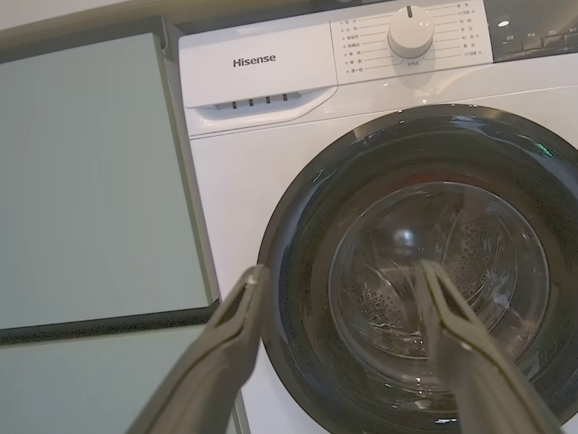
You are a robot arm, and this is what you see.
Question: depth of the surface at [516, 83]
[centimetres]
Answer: That's 43.8 centimetres.

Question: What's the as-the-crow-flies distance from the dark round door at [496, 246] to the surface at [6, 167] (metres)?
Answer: roughly 0.676 metres

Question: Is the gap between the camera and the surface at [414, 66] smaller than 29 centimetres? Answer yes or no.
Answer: No

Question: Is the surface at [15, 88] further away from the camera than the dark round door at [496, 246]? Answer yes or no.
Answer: Yes

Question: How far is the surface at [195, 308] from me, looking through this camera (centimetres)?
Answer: Roughly 54.9 centimetres from the viewpoint.

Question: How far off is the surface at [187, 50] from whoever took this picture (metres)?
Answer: About 0.506 metres from the camera.

